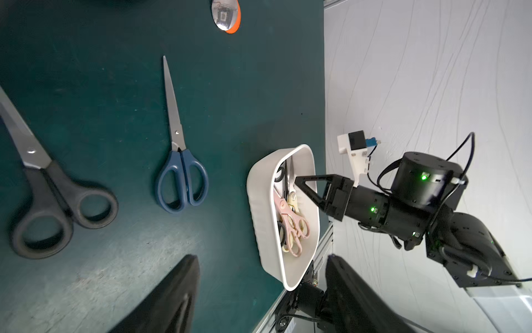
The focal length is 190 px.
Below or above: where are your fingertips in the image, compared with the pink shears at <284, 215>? below
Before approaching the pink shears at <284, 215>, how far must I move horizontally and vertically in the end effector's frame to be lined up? right 4.5 cm and down 18.2 cm
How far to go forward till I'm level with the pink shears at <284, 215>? 23.7 cm
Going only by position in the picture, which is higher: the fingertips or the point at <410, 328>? the fingertips
